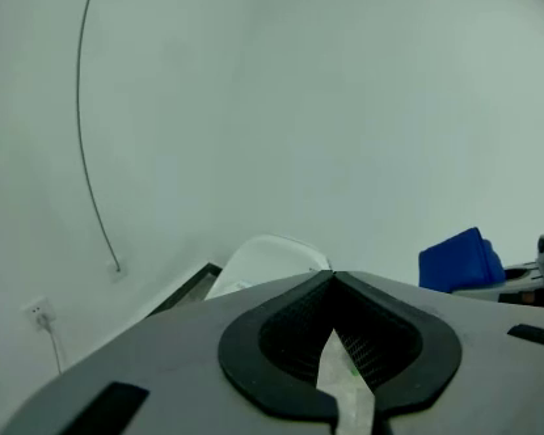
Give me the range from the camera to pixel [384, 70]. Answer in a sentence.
The camera is separated from pixel [384, 70] by 61.5 cm.

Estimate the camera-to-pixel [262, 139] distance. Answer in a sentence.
Pixel [262, 139] lies at roughly 95.5 cm from the camera.

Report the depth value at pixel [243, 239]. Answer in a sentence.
Pixel [243, 239] lies at roughly 121.1 cm from the camera.

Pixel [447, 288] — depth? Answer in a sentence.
The z-distance from the camera to pixel [447, 288] is 16.2 cm.

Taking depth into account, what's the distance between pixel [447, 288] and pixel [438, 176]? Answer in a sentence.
The segment joining pixel [447, 288] and pixel [438, 176] has a length of 81.7 cm.

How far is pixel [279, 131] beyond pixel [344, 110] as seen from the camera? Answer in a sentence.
In this image, pixel [279, 131] is behind pixel [344, 110] by roughly 15.1 cm.

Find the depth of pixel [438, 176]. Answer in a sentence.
From the lens, pixel [438, 176] is about 68.7 cm away.

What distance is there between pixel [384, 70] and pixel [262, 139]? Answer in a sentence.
As the crow flies, pixel [384, 70] to pixel [262, 139] is 67.9 cm.

